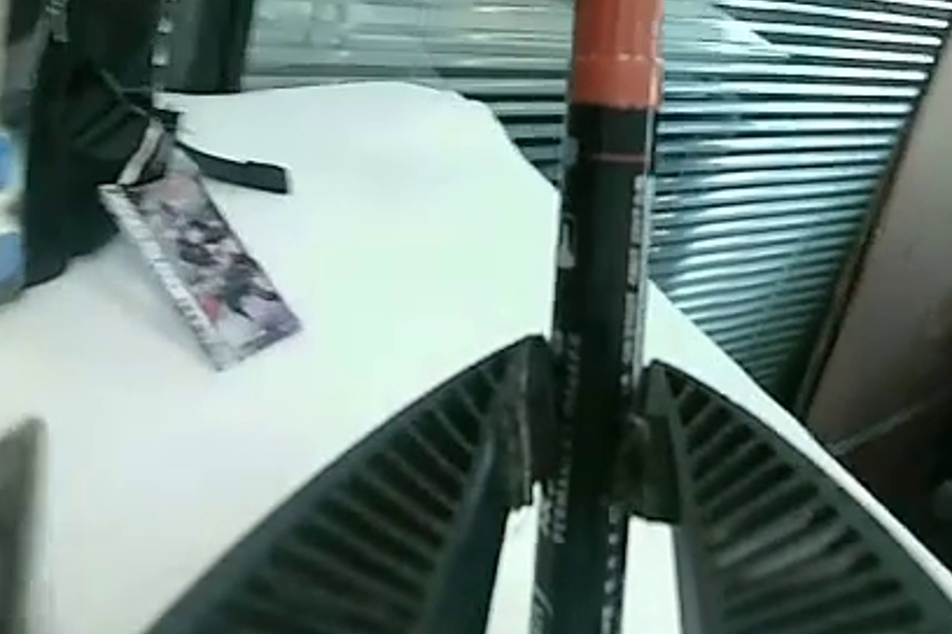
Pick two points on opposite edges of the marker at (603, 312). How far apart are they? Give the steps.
Physical span: about 1.1 cm
Endpoints: (554, 309), (645, 315)
Span in pixels = sqrt((645 - 554)^2 + (315 - 309)^2) = 91 px
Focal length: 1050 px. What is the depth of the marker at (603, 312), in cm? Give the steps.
Distance from the camera = focal length * physical span / span in pixels = 1050 * 1.1 / 91 = 12.7 cm
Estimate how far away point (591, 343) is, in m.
0.13
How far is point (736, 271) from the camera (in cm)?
111.2
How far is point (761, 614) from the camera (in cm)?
8.8
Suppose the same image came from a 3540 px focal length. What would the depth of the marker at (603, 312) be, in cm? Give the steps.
Distance from the camera = focal length * physical span / span in pixels = 3540 * 1.1 / 91 = 42.8 cm
